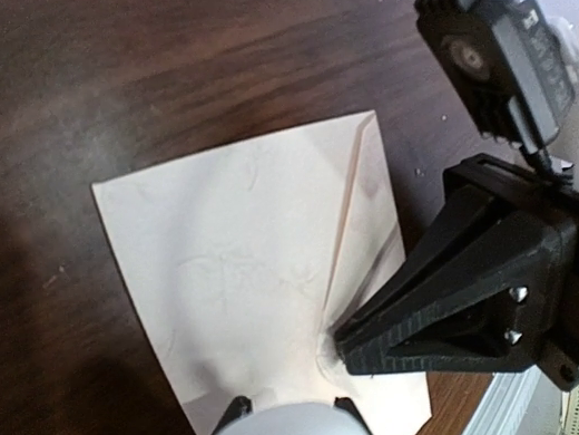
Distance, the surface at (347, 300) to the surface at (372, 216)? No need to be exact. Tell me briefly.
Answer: 35mm
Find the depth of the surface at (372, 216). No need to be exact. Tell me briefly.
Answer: Depth: 147mm.
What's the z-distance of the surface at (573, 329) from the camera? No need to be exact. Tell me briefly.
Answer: The camera is 107mm from the surface at (573, 329).
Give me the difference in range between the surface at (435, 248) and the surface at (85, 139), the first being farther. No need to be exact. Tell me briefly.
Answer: About 44mm.
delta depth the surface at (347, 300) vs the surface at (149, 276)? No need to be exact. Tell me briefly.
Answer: 47mm.
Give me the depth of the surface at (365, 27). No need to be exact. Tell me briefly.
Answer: It's 154mm away.
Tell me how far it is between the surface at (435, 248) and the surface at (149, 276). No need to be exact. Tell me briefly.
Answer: Close to 94mm.
